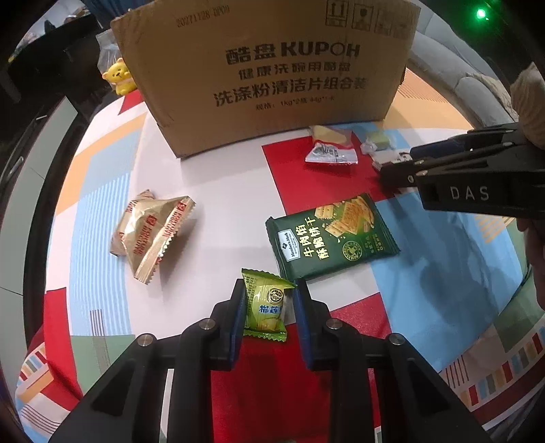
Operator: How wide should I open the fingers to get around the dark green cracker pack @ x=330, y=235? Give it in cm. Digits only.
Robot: 4.7
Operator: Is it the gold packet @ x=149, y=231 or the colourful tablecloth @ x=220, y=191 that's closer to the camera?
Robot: gold packet
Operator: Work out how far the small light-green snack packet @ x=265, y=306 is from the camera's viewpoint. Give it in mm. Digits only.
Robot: 107
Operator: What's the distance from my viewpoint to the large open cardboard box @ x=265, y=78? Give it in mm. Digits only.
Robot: 127
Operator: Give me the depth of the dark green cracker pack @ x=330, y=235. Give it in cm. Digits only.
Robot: 13.6
